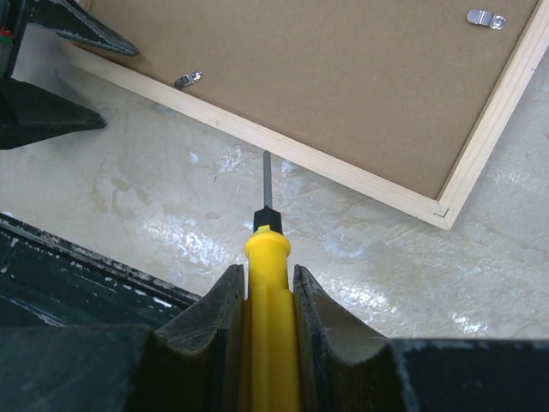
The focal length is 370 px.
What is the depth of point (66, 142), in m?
0.328
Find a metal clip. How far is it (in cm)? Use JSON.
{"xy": [190, 77], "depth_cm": 28.2}
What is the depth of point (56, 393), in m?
0.030
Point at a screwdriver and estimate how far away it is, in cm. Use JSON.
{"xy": [270, 368], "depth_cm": 10.6}
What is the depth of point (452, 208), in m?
0.247
